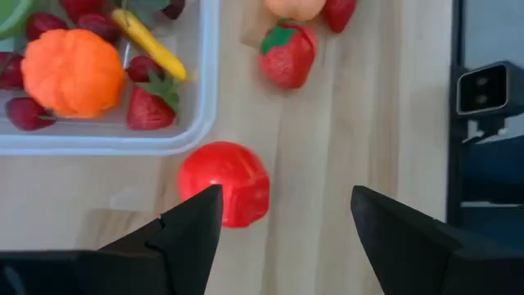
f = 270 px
How far forward until the jaws are level with the red ball located at (x=223, y=164)? Tell me briefly.
=> Around 0.05 metres forward.
How big is the sideways gap from the hand to the red ball located at (x=223, y=164), and which way? Tell me briefly.
=> Maybe 0.03 metres to the left.
